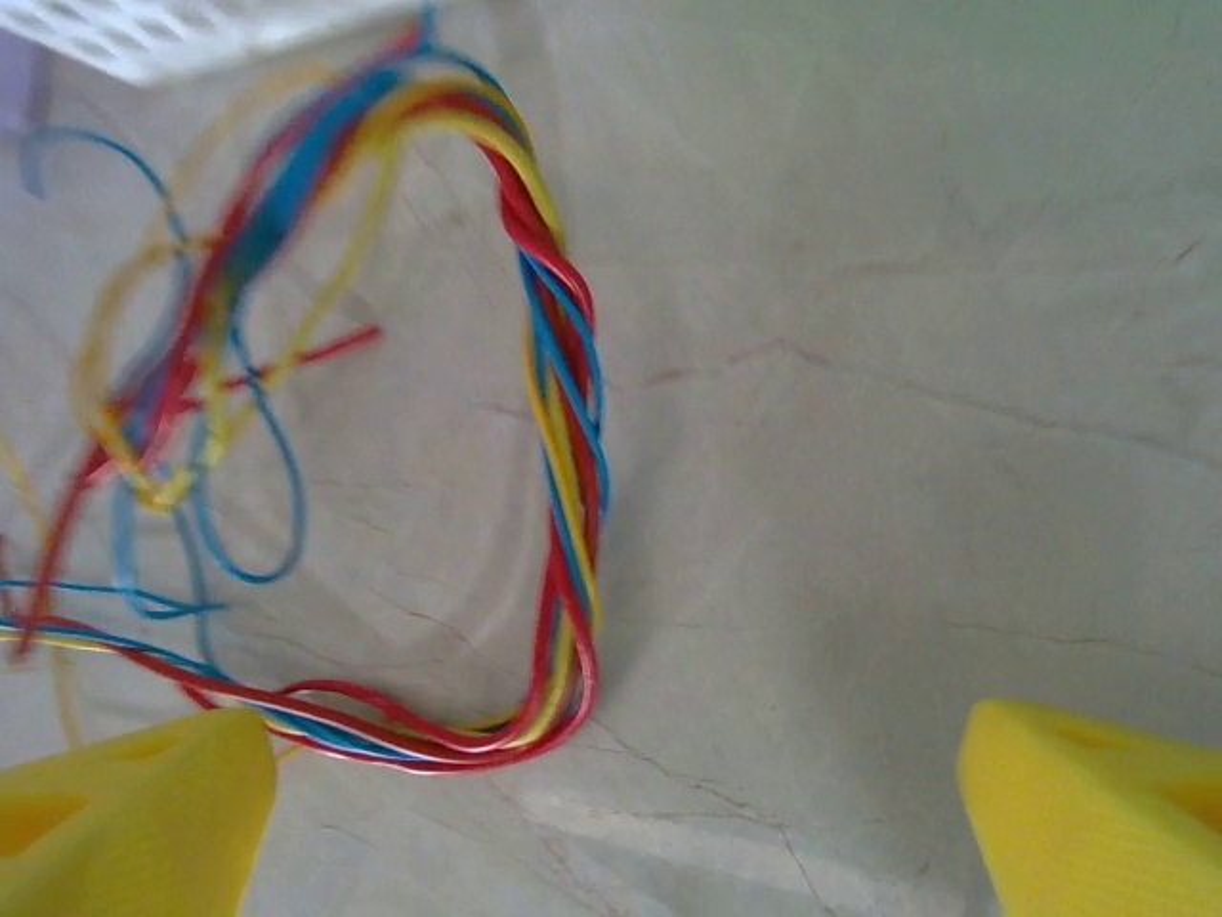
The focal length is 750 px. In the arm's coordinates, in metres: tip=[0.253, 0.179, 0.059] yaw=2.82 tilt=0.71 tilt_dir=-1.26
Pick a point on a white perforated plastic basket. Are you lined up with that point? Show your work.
White perforated plastic basket: pixel (146, 42)
Going straight down, the gripper lands at: (737, 674)
Gap right in the image ≈ -0.150 m
Gap up in the image ≈ 0.158 m
Image right, in the arm's axes = (cos(yaw), sin(yaw)) = (cos(2.82), sin(2.82)) = (-0.949, 0.316)
Image up, in the arm's axes = (-sin(yaw), cos(yaw)) = (-0.316, -0.949)
Move = gap right * image right + gap up * image up = -0.150 * (-0.949, 0.316) + 0.158 * (-0.316, -0.949) = (0.092, -0.197) m
Goal = tip + move = (0.253, 0.179) + (0.092, -0.197) = (0.345, -0.018) m
Length of the move = sqrt(0.092^2 + (-0.197)^2) = 0.217 m
Lined up (within 0.02 m)? 0.217 >= 0.02, so no
